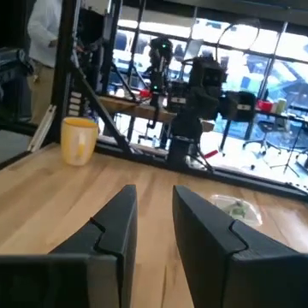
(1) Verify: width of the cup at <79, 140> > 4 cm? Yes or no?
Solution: yes
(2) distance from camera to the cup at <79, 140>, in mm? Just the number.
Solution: 640
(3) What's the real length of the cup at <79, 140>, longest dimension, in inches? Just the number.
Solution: 4.7
